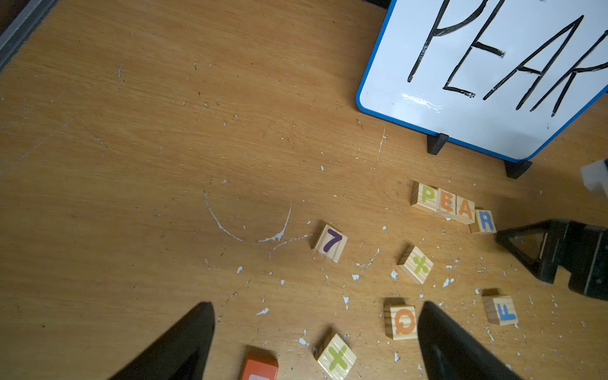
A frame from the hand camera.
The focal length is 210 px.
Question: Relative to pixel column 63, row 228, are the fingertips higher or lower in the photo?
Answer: Lower

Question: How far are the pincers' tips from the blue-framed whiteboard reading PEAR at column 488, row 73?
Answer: Approximately 34.3 centimeters

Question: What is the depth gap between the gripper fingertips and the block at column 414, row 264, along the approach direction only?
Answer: Approximately 12.7 centimeters

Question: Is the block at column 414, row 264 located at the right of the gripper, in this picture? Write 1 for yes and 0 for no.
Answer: 1

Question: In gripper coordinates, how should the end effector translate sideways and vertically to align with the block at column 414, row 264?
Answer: 12.8 centimeters to the right / 10.1 centimeters down

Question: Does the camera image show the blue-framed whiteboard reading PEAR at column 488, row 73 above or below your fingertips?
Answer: Above

